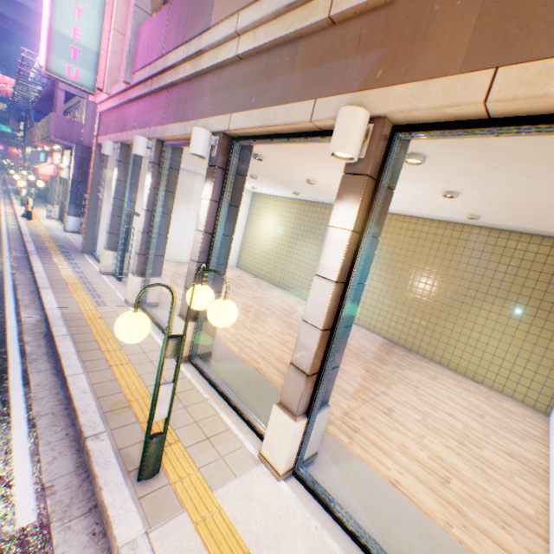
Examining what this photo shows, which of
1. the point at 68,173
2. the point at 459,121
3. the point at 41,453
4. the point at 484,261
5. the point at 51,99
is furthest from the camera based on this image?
the point at 51,99

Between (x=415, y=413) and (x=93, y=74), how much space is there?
13.3m

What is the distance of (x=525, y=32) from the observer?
6.45 feet

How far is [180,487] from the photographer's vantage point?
3.02 meters

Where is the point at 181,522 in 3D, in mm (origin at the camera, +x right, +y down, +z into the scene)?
(-931, 2388, 2695)

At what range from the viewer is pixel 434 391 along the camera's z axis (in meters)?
6.85

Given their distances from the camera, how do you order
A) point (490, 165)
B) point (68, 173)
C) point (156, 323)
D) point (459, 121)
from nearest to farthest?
point (459, 121)
point (490, 165)
point (156, 323)
point (68, 173)

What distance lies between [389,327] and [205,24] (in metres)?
9.62

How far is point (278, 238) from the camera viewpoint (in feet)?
46.1

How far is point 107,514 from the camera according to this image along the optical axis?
8.63ft

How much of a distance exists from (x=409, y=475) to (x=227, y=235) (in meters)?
4.83

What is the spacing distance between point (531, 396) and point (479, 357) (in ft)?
4.50

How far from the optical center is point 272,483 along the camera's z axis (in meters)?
3.34

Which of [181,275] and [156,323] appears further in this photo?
[181,275]

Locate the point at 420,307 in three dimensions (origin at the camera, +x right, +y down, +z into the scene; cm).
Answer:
(479, 103, 927)

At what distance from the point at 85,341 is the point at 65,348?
1.22 feet

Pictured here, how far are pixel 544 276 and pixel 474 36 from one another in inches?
300

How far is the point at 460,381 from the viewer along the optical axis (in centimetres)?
793

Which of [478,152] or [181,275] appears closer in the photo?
[478,152]

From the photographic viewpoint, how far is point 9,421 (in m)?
3.52

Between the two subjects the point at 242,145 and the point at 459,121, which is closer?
the point at 459,121

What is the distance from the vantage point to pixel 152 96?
22.3 feet

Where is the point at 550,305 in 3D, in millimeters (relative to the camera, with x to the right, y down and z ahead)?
(7032, 744, 7109)
